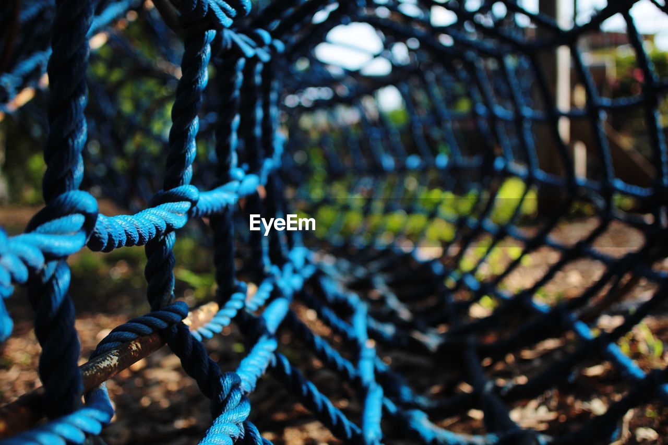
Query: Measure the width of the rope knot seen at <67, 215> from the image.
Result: Best guess: 3.8 centimetres.
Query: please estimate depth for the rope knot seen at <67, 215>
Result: It's about 42.4 centimetres away.
